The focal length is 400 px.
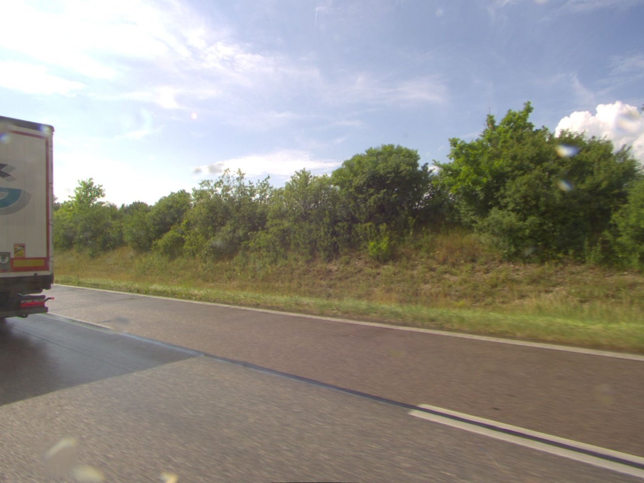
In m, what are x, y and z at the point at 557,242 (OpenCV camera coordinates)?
(7.68, 0.04, 13.10)

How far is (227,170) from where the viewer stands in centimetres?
2543

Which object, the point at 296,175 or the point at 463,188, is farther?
the point at 296,175

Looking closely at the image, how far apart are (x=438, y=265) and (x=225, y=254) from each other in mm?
13073

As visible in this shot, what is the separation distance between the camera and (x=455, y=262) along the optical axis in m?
14.8

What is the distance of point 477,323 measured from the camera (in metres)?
7.61

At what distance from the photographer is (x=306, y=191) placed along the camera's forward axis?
21.8m

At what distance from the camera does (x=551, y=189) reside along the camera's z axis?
1351cm

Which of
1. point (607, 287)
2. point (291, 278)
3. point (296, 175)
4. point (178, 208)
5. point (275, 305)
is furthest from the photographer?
point (178, 208)

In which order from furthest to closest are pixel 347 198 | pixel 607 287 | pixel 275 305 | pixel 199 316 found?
1. pixel 347 198
2. pixel 607 287
3. pixel 275 305
4. pixel 199 316

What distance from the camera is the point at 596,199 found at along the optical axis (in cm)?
1296

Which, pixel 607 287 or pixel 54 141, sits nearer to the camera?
pixel 54 141

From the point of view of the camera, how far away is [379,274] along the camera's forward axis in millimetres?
16005

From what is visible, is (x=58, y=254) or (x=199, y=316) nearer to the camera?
(x=58, y=254)

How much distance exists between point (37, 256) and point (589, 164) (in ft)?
52.8

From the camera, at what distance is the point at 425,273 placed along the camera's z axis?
1476 cm

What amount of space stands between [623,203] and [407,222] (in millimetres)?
7775

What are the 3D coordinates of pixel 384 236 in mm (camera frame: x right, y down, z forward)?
(2692, -195, 17154)

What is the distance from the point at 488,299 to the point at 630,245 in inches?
163

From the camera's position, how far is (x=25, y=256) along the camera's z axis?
23.3 ft

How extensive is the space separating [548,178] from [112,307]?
14.2 meters

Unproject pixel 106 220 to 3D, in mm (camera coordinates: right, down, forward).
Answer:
(-19560, -1861, 35433)

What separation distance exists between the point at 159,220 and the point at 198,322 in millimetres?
23288
